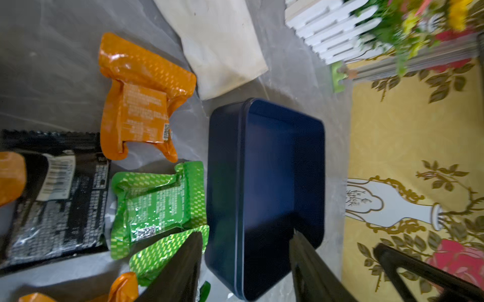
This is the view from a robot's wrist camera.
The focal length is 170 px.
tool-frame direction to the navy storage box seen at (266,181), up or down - Down
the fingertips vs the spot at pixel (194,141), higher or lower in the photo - Lower
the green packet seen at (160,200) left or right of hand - Left
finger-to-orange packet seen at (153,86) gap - 13.6 centimeters
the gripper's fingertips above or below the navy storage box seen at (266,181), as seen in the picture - Below
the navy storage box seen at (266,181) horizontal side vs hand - Right
